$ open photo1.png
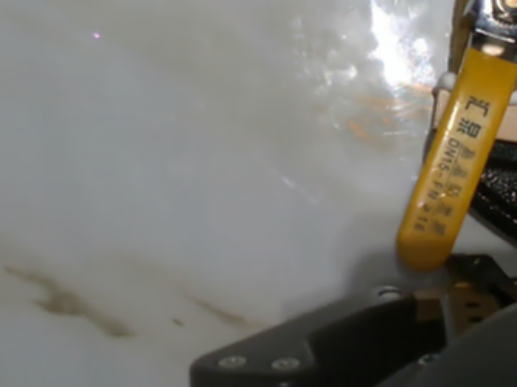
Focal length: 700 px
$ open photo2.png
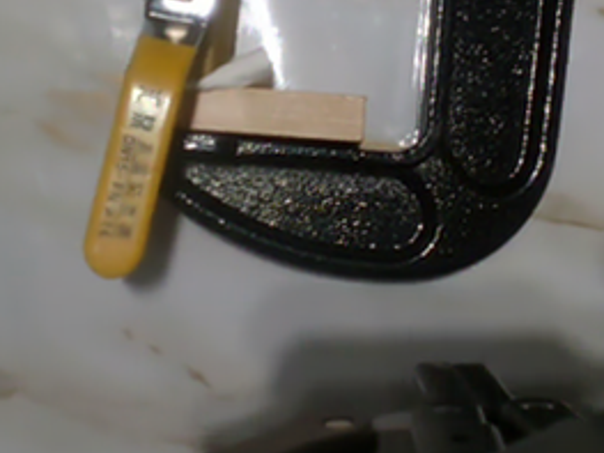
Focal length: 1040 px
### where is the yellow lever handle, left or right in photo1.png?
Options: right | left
right

